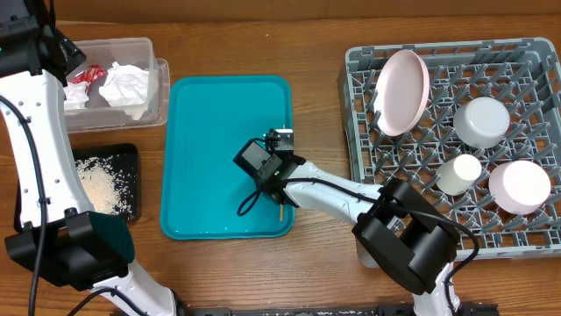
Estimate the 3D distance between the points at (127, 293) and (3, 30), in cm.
38.0
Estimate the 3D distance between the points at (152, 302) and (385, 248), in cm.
36.3
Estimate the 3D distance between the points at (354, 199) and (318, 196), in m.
0.066
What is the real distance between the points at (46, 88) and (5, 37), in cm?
8.2
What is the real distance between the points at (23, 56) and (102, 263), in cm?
25.8
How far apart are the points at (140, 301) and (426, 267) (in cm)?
40.3
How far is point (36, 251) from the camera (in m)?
0.419
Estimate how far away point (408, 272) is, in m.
0.480
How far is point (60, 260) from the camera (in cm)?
47.0
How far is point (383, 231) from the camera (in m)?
0.479
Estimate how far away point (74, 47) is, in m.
0.671
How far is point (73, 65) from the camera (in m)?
0.654
